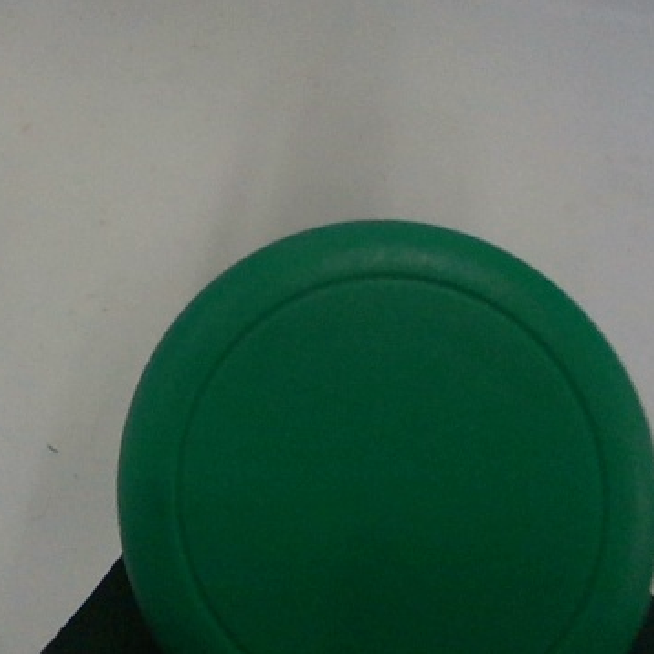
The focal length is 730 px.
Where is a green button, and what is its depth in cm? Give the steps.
Position in the image: (390, 461)
Edge pixels: (121, 456), (653, 456)
Size in pixels = 653 - 121 = 532 px
Real size: about 4.7 cm
Distance from the camera = focal length * real size / size in pixels = 730 * 4.7 / 532 = 6.4 cm
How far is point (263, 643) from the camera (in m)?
0.062
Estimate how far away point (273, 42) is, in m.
0.358
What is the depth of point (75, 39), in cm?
35.7
